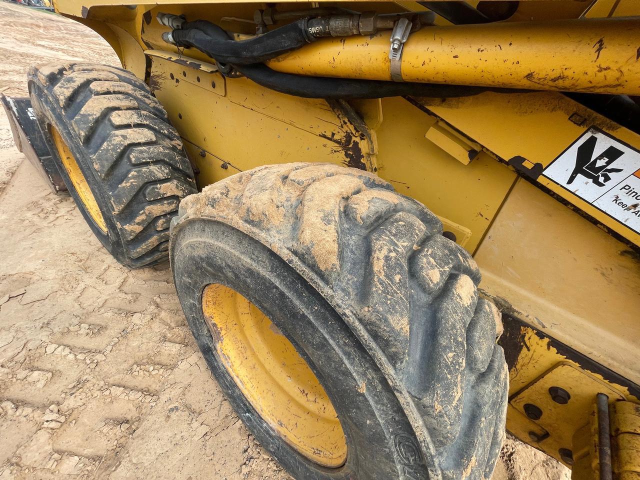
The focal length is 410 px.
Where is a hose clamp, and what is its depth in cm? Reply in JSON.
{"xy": [398, 46], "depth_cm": 63.6}
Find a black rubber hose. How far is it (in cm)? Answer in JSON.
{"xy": [301, 81], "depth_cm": 81.1}
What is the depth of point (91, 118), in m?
1.04
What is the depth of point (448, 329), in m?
0.58
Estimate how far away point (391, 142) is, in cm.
87.2
